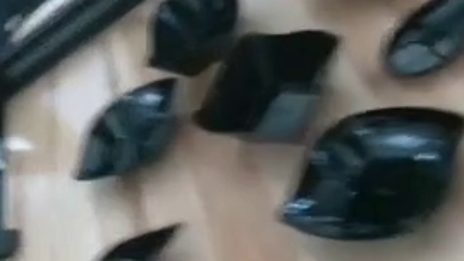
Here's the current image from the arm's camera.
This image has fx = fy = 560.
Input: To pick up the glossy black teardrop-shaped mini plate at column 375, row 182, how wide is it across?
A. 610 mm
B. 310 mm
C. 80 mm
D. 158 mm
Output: C
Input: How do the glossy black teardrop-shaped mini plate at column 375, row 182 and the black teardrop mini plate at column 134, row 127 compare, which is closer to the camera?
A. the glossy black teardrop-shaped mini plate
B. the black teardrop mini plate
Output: A
